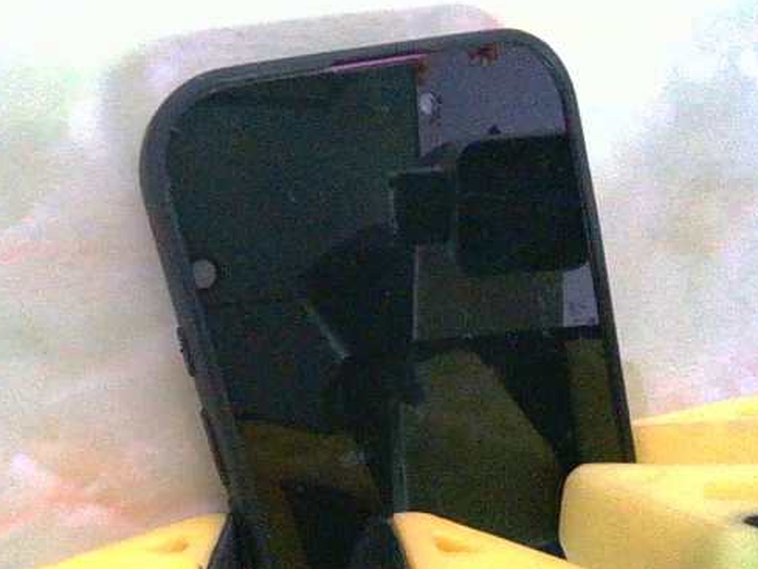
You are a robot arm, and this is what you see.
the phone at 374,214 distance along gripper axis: 0.8 in.
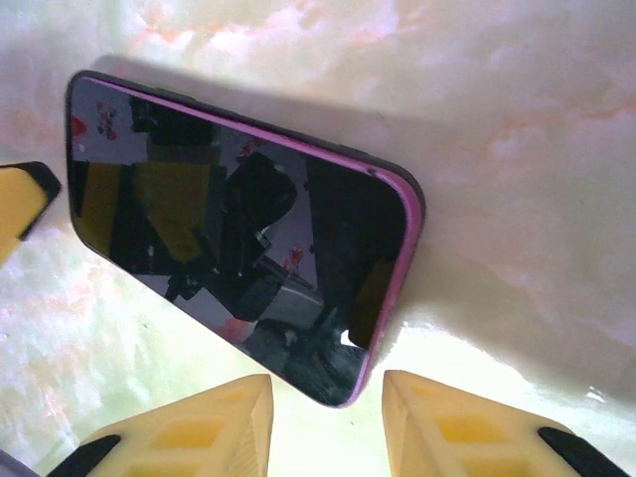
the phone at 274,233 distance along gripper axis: 1.3 in.
